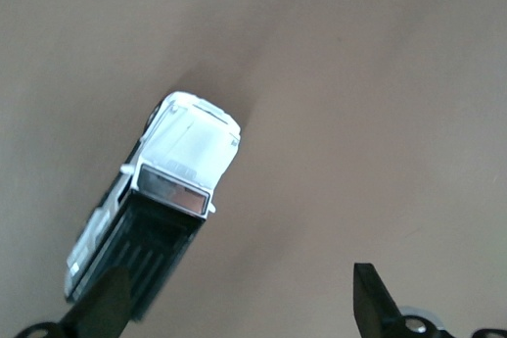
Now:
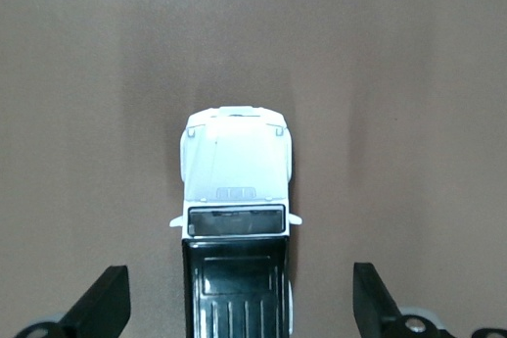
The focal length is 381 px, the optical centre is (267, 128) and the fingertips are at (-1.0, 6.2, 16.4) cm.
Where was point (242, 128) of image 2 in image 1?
[211, 126]
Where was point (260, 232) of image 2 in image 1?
[186, 207]
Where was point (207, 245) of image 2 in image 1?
[145, 199]
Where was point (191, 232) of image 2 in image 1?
[139, 184]
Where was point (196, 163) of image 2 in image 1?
[165, 133]
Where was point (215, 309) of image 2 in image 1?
[126, 245]
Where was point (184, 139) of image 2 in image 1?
[165, 109]
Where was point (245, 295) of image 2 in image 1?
[153, 245]
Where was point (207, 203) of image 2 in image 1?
[157, 166]
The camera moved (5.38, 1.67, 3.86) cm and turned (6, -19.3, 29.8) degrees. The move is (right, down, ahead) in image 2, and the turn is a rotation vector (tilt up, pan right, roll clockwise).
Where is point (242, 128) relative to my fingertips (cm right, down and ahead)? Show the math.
Match in image 1: (211, 126)
Lens distortion: small
Corrected for the turn = (211, 126) rotated by (-6, 19.3, -29.8) degrees = (352, 160)
Shift in x = 352 − 242 = 110 px
Pixels from centre = 352 − 267 = 85 px
Depth = (focal length × move right − pixels from centre × move ahead) / shift = (381 × 5.38 − 85 × 3.86) / 110 = (2049.78 − 328.1) / 110 = 1721.68 / 110 = 15.7 cm
Right of the camera = (x − centre x) × depth / focal length = (242 − 267) × 15.7 / 381 = -1.0 cm
Down from the camera = (y − centre y) × depth / focal length = (128 − 128) × 15.7 / 381 = 0.0 cm
Offset = (right, down, depth) − fingertips = (-1.0, 0.0, 15.7) − (-1.0, 6.2, 16.4) = (0.0, -6.2, -0.7) cm
Between the fingers? no
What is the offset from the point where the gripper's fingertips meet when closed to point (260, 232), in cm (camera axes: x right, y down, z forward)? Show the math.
Match in image 1: (186, 207)
Lens distortion: small
Corrected for the turn = (186, 207) rotated by (-6, 19.3, -29.8) degrees = (372, 246)
Shift in x = 372 − 260 = 112 px
Pixels from centre = 372 − 267 = 105 px
Depth = (focal length × move right − pixels from centre × move ahead) / shift = (381 × 5.38 − 105 × 3.86) / 112 = (2049.78 − 405.3) / 112 = 1644.48 / 112 = 14.7 cm
Right of the camera = (x − centre x) × depth / focal length = (260 − 267) × 14.7 / 381 = -0.3 cm
Down from the camera = (y − centre y) × depth / focal length = (232 − 128) × 14.7 / 381 = 4.0 cm
Offset = (right, down, depth) − fingertips = (-0.3, 4.0, 14.7) − (-1.0, 6.2, 16.4) = (0.7, -2.2, -1.7) cm
Between the fingers? no
